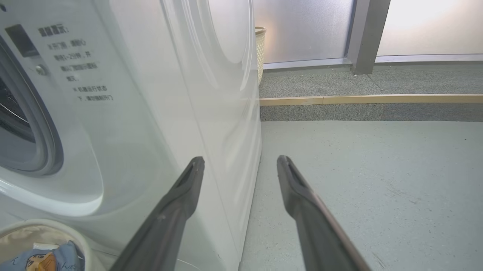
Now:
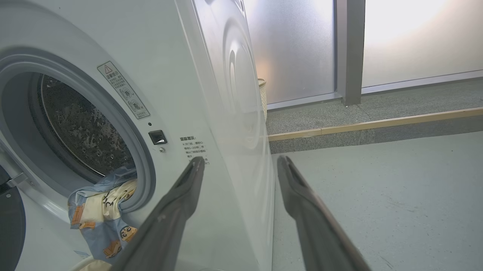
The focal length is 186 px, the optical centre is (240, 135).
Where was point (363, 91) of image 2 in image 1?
[377, 60]
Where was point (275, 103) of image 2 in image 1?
[273, 63]
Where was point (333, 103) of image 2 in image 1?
[341, 70]
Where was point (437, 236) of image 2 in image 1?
[442, 235]
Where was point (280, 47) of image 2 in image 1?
out of view
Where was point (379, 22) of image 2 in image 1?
out of view
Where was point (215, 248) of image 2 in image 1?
hidden
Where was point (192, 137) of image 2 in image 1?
[62, 29]
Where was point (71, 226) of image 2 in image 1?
out of view
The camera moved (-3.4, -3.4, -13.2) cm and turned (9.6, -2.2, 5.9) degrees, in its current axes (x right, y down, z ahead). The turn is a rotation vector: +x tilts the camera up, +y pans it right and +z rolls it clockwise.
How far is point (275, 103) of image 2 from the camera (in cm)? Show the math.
Same point in image 1: (273, 63)
Lens distortion: small
Corrected for the turn = (273, 63) rotated by (-9.6, 2.2, -5.9) degrees = (273, 93)
Parallax in y = 93 − 103 = -10 px
Pixels from centre = 93 − 135 = -42 px
Depth = (focal length × move down − pixels from centre × move ahead) / parallax = (186 × (-3.4) − (-42) × (-13.2)) / (-10) = (-632.4 − 554.4) / (-10) = -1186.8 / (-10) = 118.7 cm
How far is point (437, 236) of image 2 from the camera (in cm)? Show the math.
Same point in image 1: (442, 235)
Lens distortion: too large to triangulate
Estimated depth ≈ 47.3 cm
